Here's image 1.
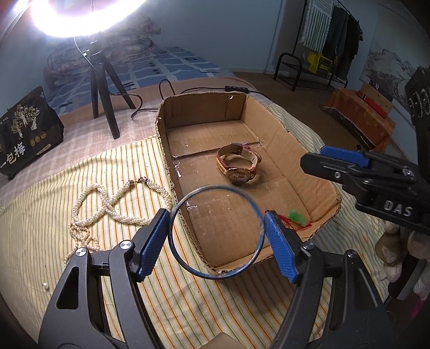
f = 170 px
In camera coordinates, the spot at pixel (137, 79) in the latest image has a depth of 522 millimeters.
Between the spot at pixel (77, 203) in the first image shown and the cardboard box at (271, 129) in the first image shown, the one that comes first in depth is the spot at pixel (77, 203) in the first image shown.
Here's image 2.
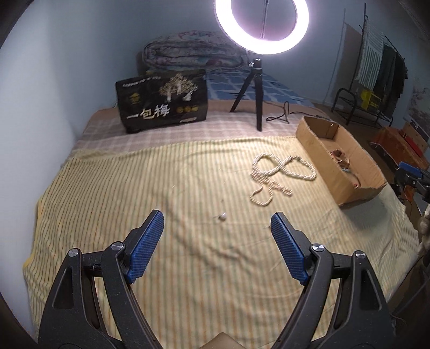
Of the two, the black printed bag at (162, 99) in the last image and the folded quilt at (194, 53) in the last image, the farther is the folded quilt.
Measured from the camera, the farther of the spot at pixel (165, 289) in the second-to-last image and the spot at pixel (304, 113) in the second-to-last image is the spot at pixel (304, 113) in the second-to-last image.
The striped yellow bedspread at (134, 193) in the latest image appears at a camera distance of 258 millimeters.
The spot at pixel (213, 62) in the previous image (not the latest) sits 1463 millimeters from the camera.
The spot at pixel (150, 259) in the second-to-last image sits 72 millimeters from the camera.
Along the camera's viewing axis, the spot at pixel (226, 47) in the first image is 1379 millimeters out.
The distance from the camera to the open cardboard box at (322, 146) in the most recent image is 299 millimeters.
